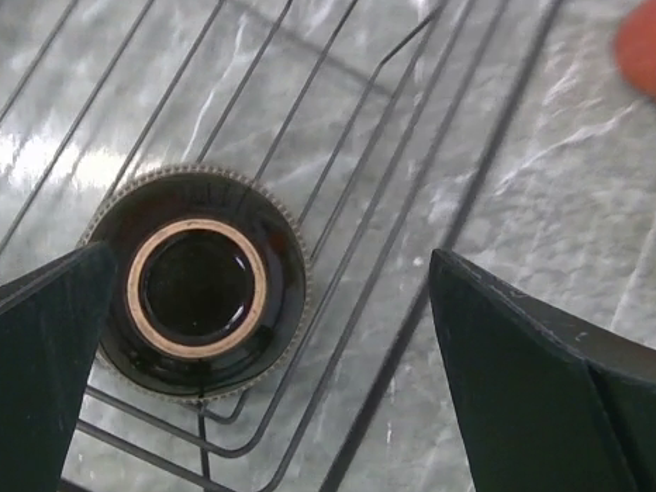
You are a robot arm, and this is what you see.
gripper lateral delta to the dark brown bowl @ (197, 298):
Left by 3.1 centimetres.
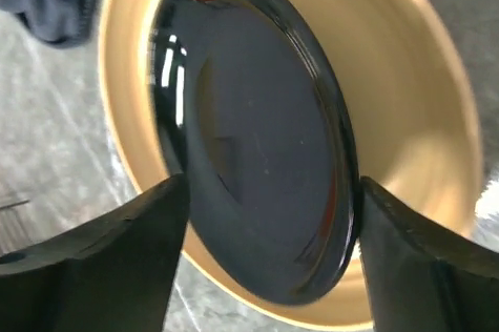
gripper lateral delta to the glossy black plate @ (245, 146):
Left by 1.0 centimetres.
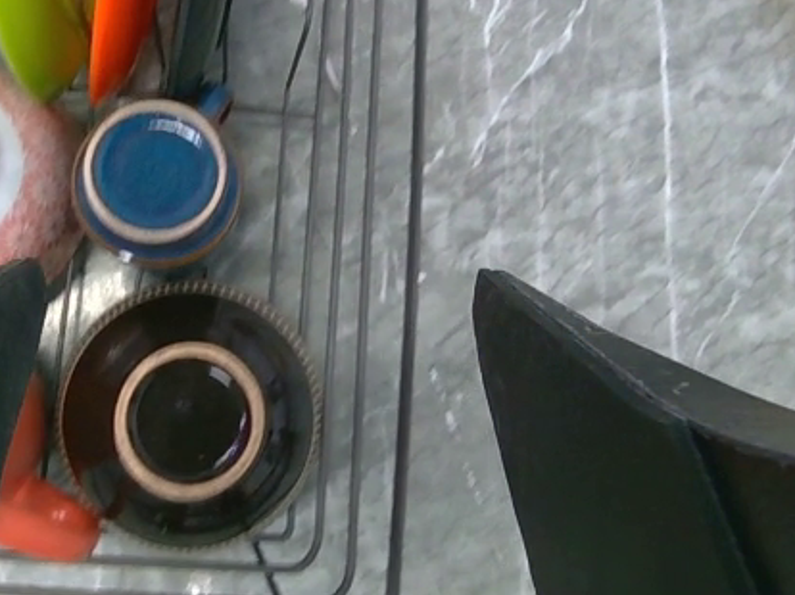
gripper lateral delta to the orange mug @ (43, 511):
Left by 7.7 centimetres.
